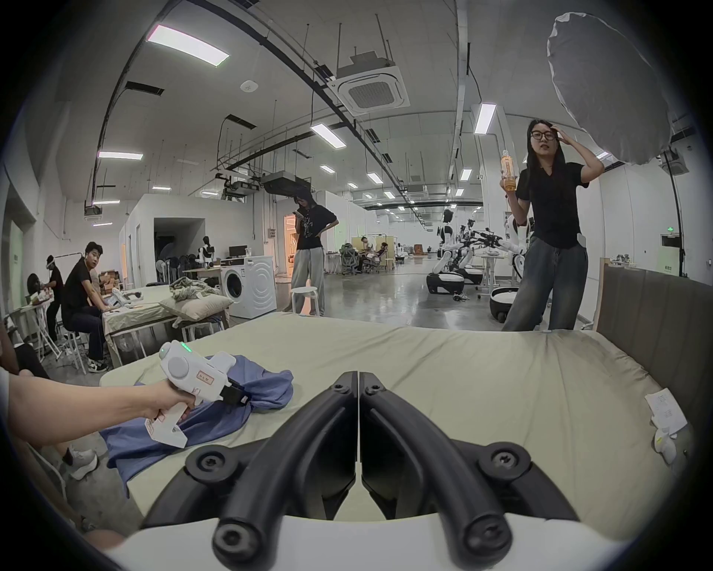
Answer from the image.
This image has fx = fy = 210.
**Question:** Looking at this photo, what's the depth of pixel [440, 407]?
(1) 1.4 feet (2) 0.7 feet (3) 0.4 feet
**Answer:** (1) 1.4 feet

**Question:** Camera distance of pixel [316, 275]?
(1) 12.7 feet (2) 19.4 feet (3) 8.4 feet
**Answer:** (3) 8.4 feet

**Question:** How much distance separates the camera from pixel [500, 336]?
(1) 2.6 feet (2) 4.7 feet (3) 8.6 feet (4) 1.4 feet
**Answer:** (1) 2.6 feet

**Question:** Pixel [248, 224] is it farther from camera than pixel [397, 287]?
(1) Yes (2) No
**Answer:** (1) Yes

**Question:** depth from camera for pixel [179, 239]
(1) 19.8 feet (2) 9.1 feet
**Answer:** (1) 19.8 feet

